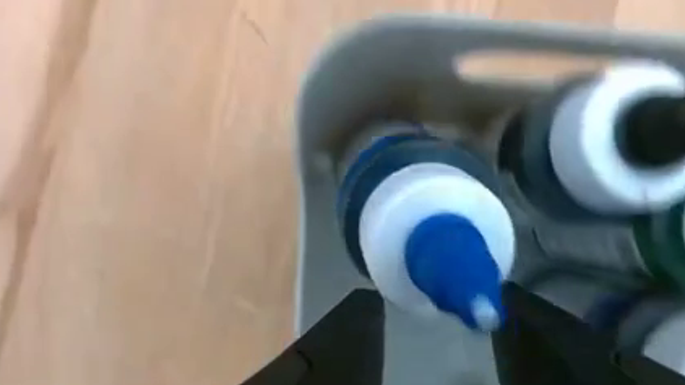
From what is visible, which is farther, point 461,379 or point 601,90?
point 461,379

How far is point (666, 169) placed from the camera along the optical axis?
96mm

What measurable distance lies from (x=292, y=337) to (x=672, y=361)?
12.0 cm

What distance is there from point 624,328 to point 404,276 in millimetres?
71

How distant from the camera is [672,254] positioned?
0.353ft

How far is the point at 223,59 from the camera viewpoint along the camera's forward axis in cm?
19.5

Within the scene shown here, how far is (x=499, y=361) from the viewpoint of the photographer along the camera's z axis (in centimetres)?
9.6

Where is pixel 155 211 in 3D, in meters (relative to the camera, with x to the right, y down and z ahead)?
(-0.065, 0.007, 0.190)

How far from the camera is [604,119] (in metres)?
0.098

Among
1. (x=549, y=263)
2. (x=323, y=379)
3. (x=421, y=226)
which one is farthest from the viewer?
(x=549, y=263)

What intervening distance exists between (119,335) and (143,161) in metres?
0.060

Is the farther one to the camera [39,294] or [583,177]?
[39,294]

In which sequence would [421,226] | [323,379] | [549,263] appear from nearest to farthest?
[323,379], [421,226], [549,263]

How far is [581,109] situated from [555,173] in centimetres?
1.4

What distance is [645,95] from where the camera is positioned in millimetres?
98

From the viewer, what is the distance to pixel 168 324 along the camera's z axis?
0.612ft

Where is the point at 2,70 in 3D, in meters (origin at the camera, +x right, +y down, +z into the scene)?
(-0.116, -0.041, 0.191)

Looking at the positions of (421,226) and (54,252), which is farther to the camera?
(54,252)

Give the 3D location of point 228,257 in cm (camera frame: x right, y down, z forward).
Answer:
(-4.0, 2.3, 18.9)

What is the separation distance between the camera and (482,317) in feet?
0.238

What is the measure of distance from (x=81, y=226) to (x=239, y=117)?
0.065m

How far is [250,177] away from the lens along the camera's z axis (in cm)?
19.2

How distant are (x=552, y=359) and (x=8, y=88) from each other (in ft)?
0.641
